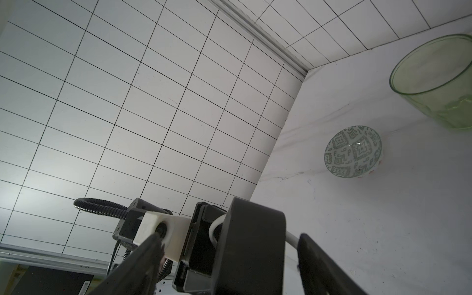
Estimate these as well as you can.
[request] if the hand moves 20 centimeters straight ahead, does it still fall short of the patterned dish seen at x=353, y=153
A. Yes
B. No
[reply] A
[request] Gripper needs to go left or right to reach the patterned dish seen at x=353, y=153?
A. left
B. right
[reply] B
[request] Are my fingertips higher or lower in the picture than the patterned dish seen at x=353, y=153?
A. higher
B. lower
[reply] B
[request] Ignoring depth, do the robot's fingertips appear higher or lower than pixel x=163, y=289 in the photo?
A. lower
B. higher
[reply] B
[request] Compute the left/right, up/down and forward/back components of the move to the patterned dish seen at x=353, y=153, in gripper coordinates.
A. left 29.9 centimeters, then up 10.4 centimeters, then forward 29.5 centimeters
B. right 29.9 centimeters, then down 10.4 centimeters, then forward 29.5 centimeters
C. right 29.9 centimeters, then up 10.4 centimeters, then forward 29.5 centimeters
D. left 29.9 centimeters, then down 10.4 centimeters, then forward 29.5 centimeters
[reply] B
